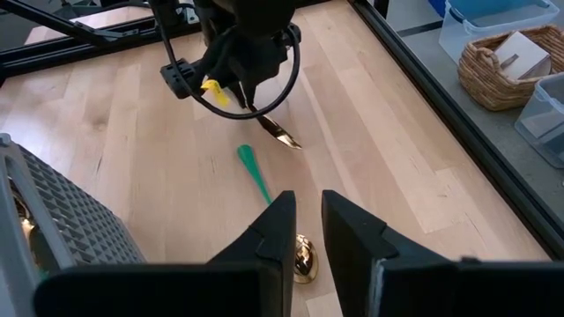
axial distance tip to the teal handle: 27.2 centimetres
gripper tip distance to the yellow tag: 25.0 centimetres
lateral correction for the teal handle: 5.9 centimetres left
